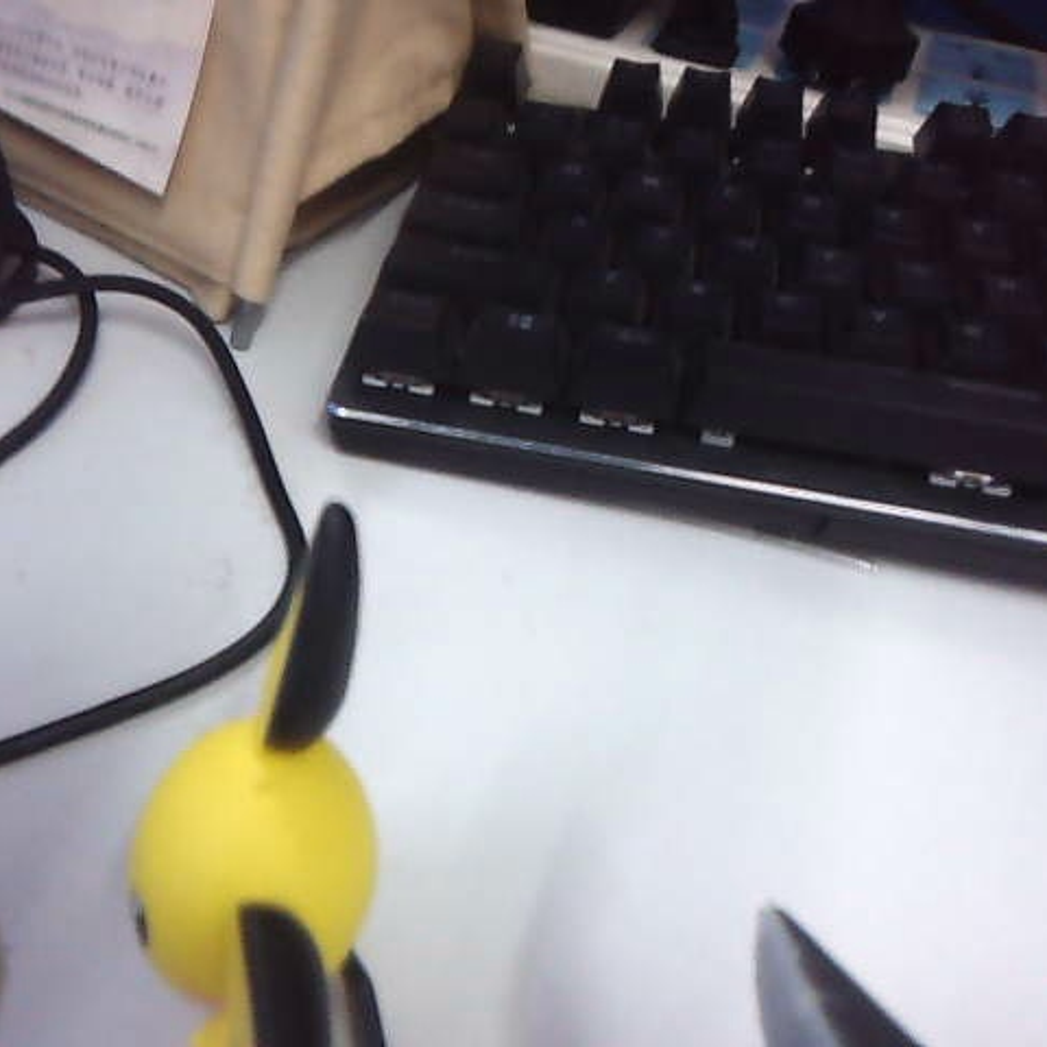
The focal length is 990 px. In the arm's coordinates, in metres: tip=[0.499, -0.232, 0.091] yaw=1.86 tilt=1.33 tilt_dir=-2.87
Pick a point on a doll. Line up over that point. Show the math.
Doll: pixel (254, 860)
Spot straight below the gripper: (368, 956)
Error right in the picture ≈ -0.014 m
Error up in the picture ≈ 0.010 m
Picture right, in the arm's axes = (cos(yaw), sin(yaw)) = (cos(1.86), sin(1.86)) = (-0.285, 0.958)
Picture up, in the arm's axes = (-sin(yaw), cos(yaw)) = (-0.958, -0.285)
Move = error right × picture right + error up × picture up = -0.014 × (-0.285, 0.958) + 0.010 × (-0.958, -0.285) = (-0.006, -0.016) m
Goal = tip + move = (0.499, -0.232) + (-0.006, -0.016) = (0.493, -0.248) m
Distance to move = √((-0.006)² + (-0.016)²) = 0.017 m
Lined up before the move (within 0.02 m)? 0.017 < 0.02, so yes
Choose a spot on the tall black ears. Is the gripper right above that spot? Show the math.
Tall black ears: pixel (317, 633)
Spot straight below the gripper: (368, 956)
Error right in the picture ≈ -0.009 m
Error up in the picture ≈ 0.029 m
Picture right, in the arm's axes = (cos(yaw), sin(yaw)) = (cos(1.86), sin(1.86)) = (-0.285, 0.958)
Picture up, in the arm's axes = (-sin(yaw), cos(yaw)) = (-0.958, -0.285)
Move = error right × picture right + error up × picture up = -0.009 × (-0.285, 0.958) + 0.029 × (-0.958, -0.285) = (-0.025, -0.017) m
Goal = tip + move = (0.499, -0.232) + (-0.025, -0.017) = (0.474, -0.249) m
Distance to move = √((-0.025)² + (-0.017)²) = 0.030 m
Lined up (within 0.02 m)? 0.030 ≥ 0.02, so no
